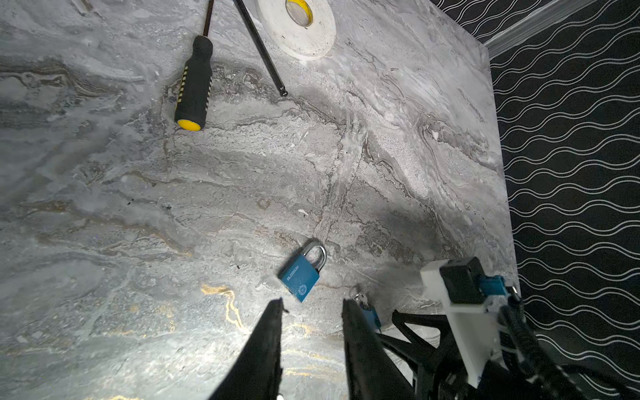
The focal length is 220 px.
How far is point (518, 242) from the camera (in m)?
0.582
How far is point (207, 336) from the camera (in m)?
0.208
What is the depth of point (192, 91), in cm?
20.4
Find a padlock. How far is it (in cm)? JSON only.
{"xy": [300, 275], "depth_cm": 24.7}
